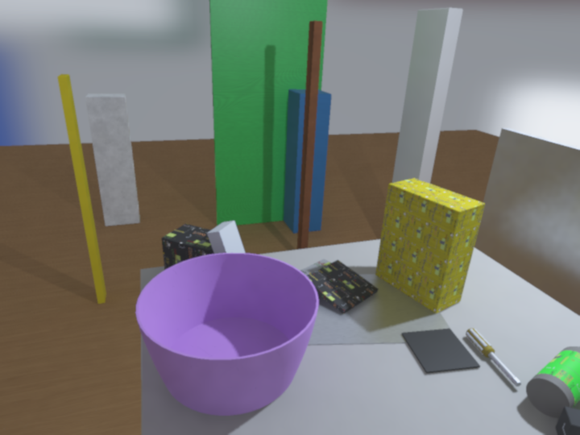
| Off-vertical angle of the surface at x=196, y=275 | 10° |
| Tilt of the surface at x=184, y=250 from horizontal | 90° |
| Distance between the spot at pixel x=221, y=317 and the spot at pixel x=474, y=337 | 420 millimeters |
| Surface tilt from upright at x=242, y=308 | 15° |
